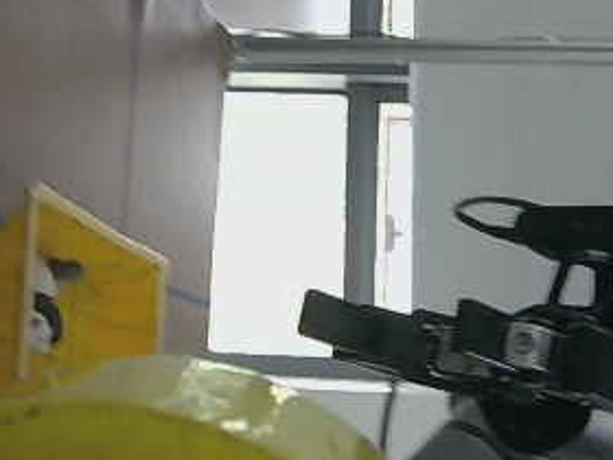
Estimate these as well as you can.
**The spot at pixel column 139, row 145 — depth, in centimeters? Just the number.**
115.1

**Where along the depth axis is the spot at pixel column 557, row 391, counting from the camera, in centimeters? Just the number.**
43.9

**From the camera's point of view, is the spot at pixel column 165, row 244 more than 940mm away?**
Yes.

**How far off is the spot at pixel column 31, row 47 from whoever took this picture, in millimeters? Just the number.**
865

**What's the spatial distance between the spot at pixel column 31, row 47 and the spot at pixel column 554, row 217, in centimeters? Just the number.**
51.3

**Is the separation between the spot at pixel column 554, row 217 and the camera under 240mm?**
No.

